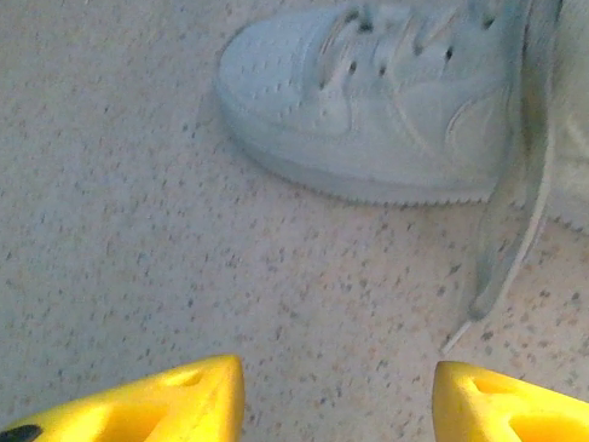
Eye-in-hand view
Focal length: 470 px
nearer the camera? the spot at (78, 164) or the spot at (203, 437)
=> Closer: the spot at (203, 437)
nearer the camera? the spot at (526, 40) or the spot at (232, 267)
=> Closer: the spot at (526, 40)
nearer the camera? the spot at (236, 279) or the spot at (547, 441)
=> Closer: the spot at (547, 441)
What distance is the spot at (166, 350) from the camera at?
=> Around 0.239 metres.
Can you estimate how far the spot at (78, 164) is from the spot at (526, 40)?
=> About 0.278 metres apart.
